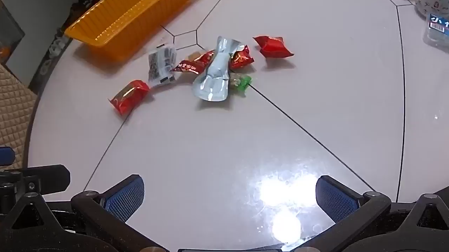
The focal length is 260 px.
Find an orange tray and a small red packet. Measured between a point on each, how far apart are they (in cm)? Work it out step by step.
Orange tray: pixel (113, 14), depth ≈ 57.7 cm
Small red packet: pixel (133, 94), depth ≈ 37.6 cm
Offset across the image ≈ 26.0 cm
Depth offset = 57.7 − 37.6 = 20.1 cm
Straight-line distance = √(offset across the image² + depth offset²) = √(26.0² + 20.1²) = 32.9 cm
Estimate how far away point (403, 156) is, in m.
0.256
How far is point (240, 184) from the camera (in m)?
0.288
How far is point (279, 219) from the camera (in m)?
0.255
